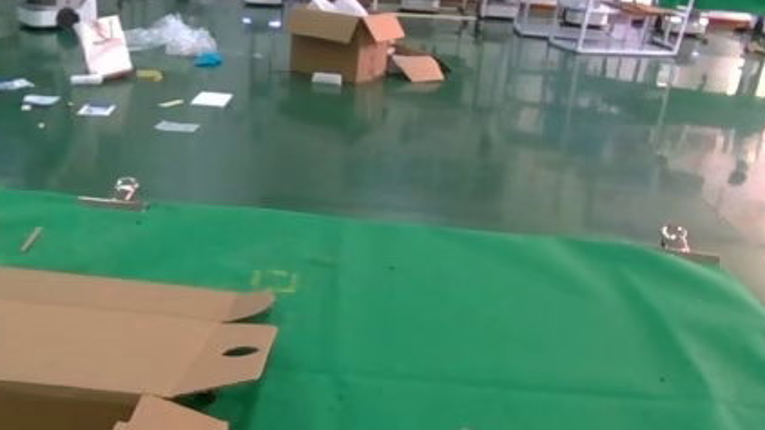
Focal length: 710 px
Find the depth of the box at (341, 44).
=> Estimated at 4.045 meters.
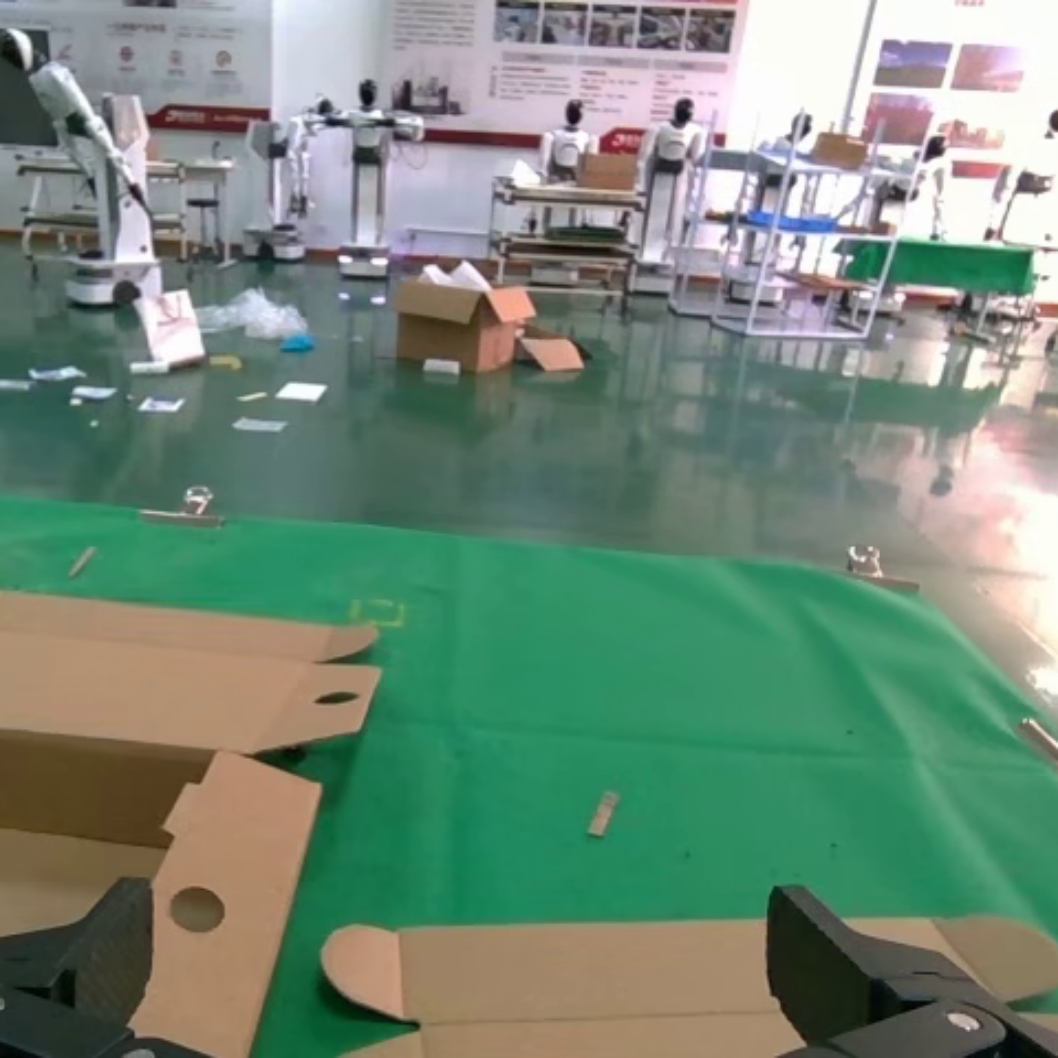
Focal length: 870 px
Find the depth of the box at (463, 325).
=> Estimated at 4.020 meters.
